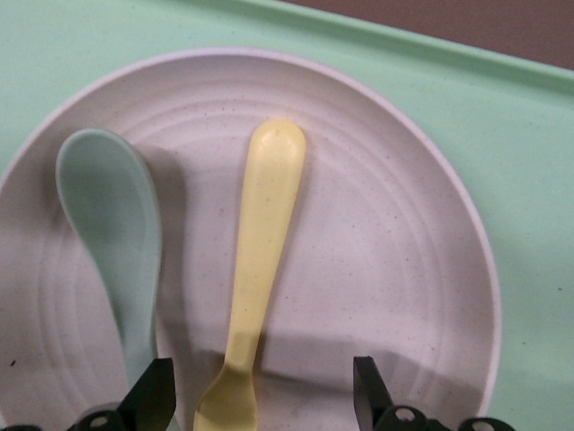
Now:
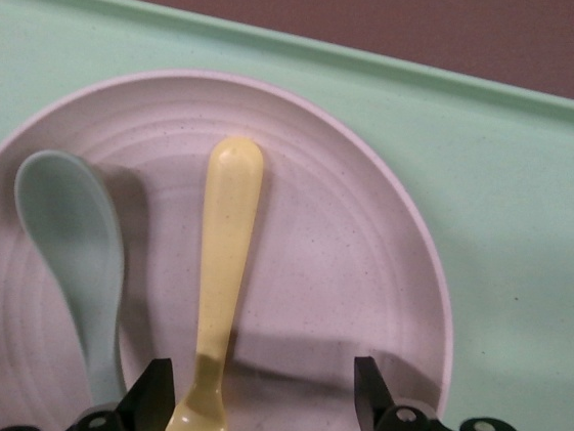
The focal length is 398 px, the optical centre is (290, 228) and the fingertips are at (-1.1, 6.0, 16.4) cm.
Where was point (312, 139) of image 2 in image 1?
[357, 122]
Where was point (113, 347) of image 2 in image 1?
[149, 330]
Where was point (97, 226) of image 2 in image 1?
[136, 208]
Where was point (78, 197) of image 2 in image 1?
[118, 177]
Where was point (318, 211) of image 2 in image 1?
[360, 196]
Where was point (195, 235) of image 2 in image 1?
[233, 219]
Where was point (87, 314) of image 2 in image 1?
[123, 297]
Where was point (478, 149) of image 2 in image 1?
[524, 135]
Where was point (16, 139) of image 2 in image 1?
[59, 117]
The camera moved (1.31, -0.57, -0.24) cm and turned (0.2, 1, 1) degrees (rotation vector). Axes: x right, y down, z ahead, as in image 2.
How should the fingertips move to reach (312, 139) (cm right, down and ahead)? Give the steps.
Same point in image 1: (357, 122)
Lens distortion: small
Without the rotation = (357, 122) rotated by (-0.2, -1, -1) degrees = (348, 123)
Parallax in x = 348 - 312 = 36 px
Pixels from centre = 348 - 290 = 58 px
Depth = (focal length · move right - pixels from centre · move ahead) / parallax = (398 · 1.31 - 58 · (-0.24)) / 36 = (521.38 - (-13.92)) / 36 = 535.3 / 36 = 14.9 cm
Right of the camera = (x - centre x) · depth / focal length = (312 - 290) · 14.9 / 398 = 0.8 cm
Down from the camera = (y - centre y) · depth / focal length = (139 - 228) · 14.9 / 398 = -3.3 cm
Offset = (right, down, depth) - fingertips = (0.8, -3.3, 14.9) - (-1.1, 6.0, 16.4) = (1.9, -9.3, -1.5) cm
Between the fingers? no
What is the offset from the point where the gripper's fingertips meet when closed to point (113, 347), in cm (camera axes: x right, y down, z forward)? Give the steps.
Same point in image 1: (149, 330)
Lens distortion: small
Without the rotation = (149, 330) rotated by (-0.2, -1, -1) degrees = (143, 335)
Parallax in x = 143 - 113 = 30 px
Pixels from centre = 143 - 290 = -147 px
Depth = (focal length · move right - pixels from centre · move ahead) / parallax = (398 · 1.31 - (-147) · (-0.24)) / 30 = (521.38 - 35.28) / 30 = 486.1 / 30 = 16.2 cm
Right of the camera = (x - centre x) · depth / focal length = (113 - 290) · 16.2 / 398 = -7.2 cm
Down from the camera = (y - centre y) · depth / focal length = (347 - 228) · 16.2 / 398 = 4.8 cm
Offset = (right, down, depth) - fingertips = (-7.2, 4.8, 16.2) - (-1.1, 6.0, 16.4) = (-6.1, -1.2, -0.2) cm
Between the fingers? no
